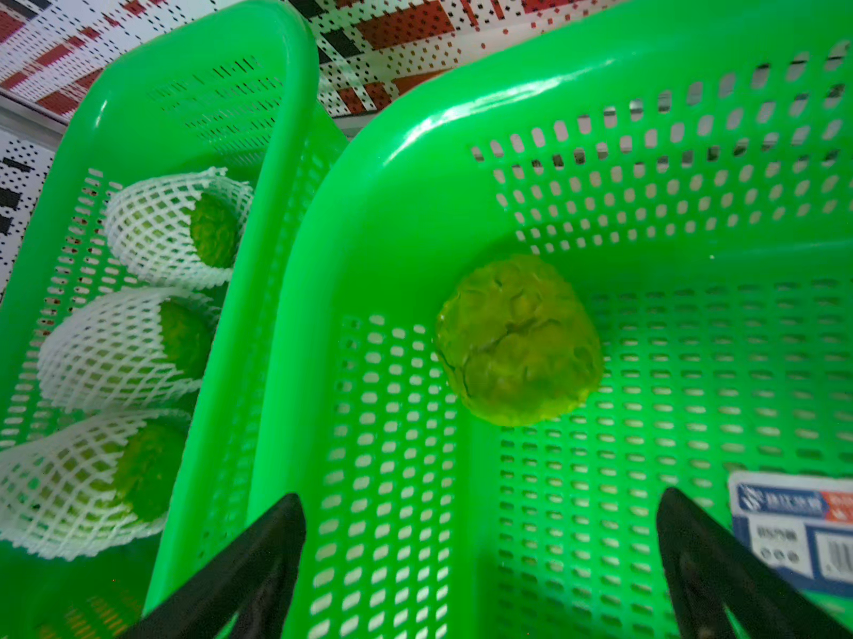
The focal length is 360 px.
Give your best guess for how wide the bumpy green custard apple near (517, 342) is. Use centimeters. 5.7 cm
